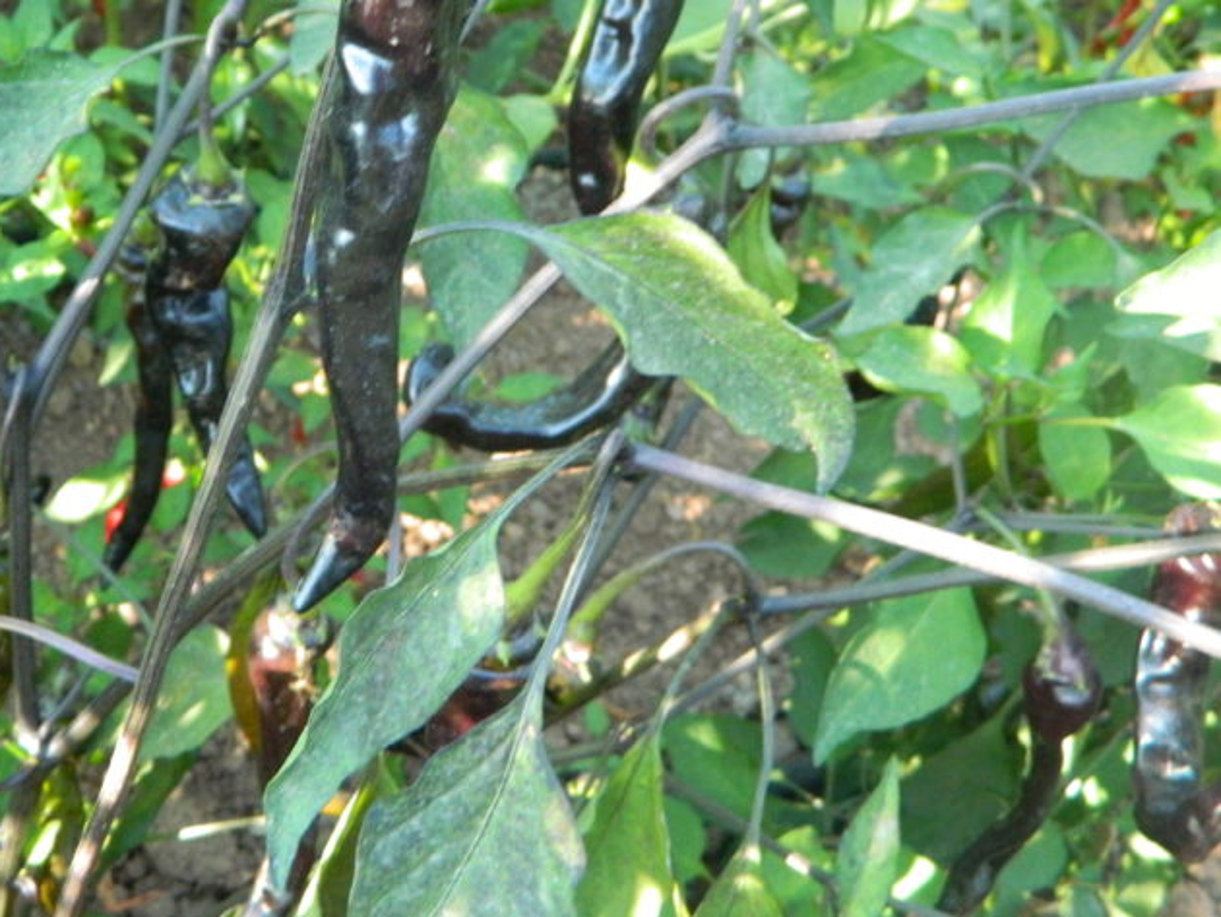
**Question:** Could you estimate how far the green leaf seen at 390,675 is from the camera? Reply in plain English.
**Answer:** The camera is 0.489 m from the green leaf seen at 390,675.

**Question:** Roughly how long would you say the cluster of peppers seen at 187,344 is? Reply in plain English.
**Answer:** 0.094 m, roughly.

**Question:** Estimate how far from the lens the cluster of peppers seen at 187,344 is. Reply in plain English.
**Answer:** Estimated at 0.621 m.

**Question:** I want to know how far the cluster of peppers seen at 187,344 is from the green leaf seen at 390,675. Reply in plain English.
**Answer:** Around 0.154 m.

